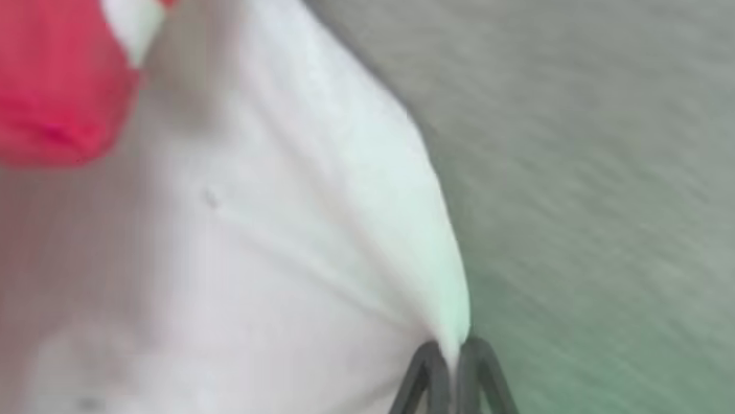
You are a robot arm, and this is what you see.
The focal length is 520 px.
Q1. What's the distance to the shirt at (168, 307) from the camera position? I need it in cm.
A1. 10.6

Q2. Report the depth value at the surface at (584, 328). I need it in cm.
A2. 11.0

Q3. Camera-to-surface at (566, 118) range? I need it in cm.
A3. 11.7

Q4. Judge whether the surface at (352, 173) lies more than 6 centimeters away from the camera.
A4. Yes.

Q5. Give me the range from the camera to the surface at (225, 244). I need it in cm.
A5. 10.6

